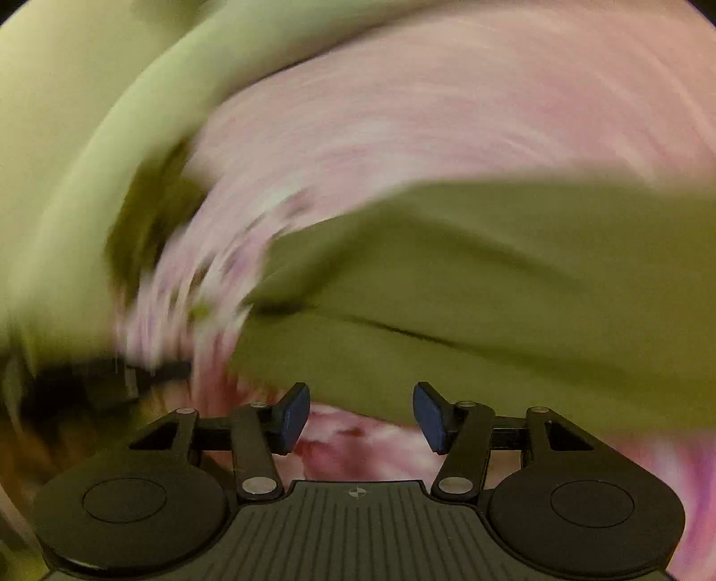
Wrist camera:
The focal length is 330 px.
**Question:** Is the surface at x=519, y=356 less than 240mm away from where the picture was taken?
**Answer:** Yes.

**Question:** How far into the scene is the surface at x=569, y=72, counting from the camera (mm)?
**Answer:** 221mm.

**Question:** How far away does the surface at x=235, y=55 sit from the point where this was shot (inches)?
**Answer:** 23.7in.

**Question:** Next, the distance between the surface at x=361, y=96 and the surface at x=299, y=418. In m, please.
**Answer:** 0.408m.

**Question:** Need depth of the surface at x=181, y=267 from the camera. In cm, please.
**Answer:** 43.4cm.

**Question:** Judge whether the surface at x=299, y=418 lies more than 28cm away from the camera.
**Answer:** No.

